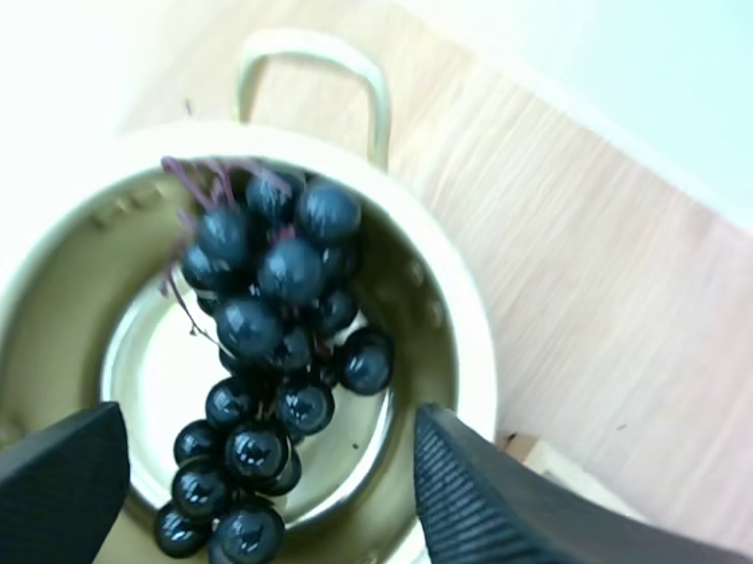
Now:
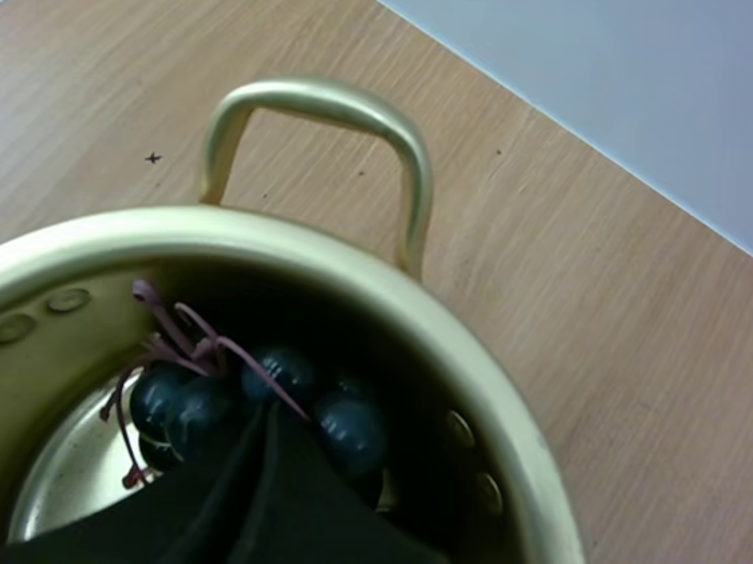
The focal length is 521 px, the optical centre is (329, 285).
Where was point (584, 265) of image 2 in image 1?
[526, 181]
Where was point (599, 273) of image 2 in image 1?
[538, 186]
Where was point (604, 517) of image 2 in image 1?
[538, 363]
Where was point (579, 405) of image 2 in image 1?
[520, 283]
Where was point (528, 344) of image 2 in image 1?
[481, 240]
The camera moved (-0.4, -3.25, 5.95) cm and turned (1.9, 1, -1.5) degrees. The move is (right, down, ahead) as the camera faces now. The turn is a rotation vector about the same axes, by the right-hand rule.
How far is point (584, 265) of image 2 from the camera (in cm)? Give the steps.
Same point in image 1: (526, 181)
Lens distortion: small
Without the rotation = (526, 181) rotated by (-1.9, -1, 1.5) degrees = (517, 204)
Shift in x = 517 - 584 = -67 px
Pixels from centre = 517 - 329 = 188 px
Depth = (focal length · move right - pixels from centre · move ahead) / shift = (521 · (-0.4) - 188 · 5.95) / (-67) = (-208.4 - 1118.6) / (-67) = -1327 / (-67) = 19.8 cm
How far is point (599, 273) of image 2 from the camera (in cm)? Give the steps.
Same point in image 1: (538, 186)
Lens distortion: small
Without the rotation = (538, 186) rotated by (-1.9, -1, 1.5) degrees = (529, 210)
Shift in x = 529 - 599 = -70 px
Pixels from centre = 529 - 329 = 200 px
Depth = (focal length · move right - pixels from centre · move ahead) / shift = (521 · (-0.4) - 200 · 5.95) / (-70) = (-208.4 - 1190) / (-70) = -1398.4 / (-70) = 20.0 cm
